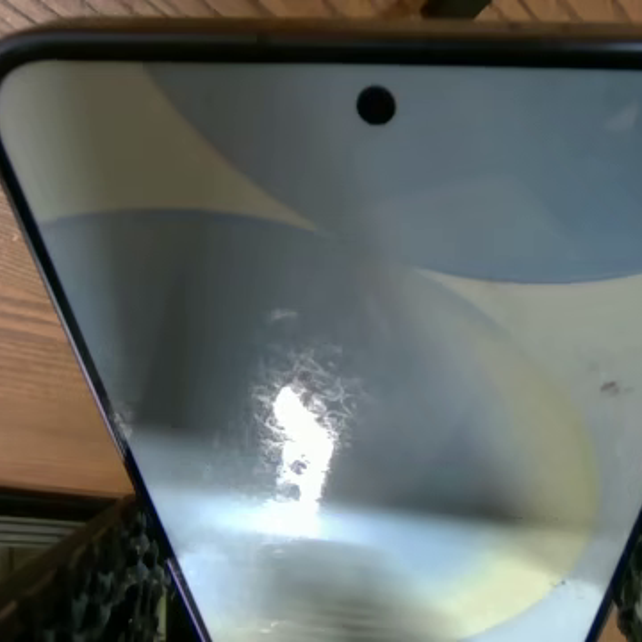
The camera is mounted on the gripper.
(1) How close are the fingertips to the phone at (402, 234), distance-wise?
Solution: 5.5 centimetres
